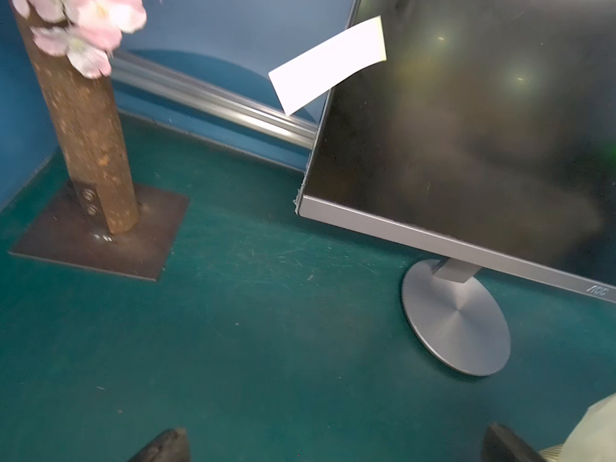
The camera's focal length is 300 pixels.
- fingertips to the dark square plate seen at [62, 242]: 39.8cm.
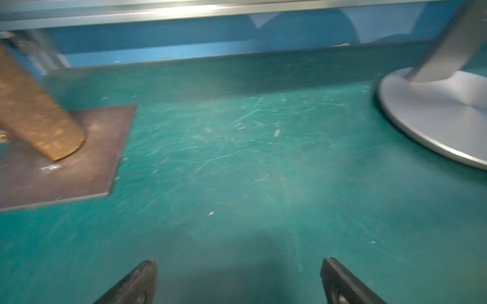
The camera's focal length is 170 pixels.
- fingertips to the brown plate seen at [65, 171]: 20.9cm.
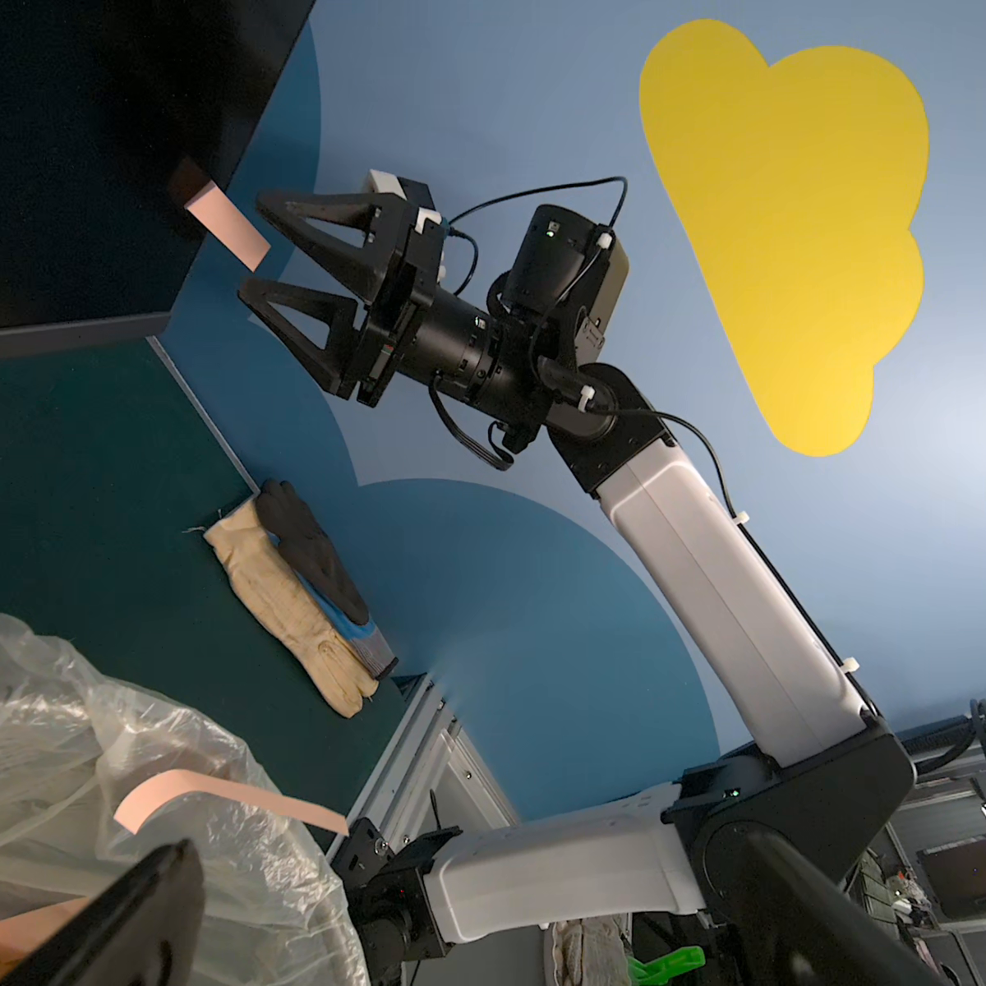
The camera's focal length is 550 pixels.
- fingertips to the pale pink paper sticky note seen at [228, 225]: 32.6cm.
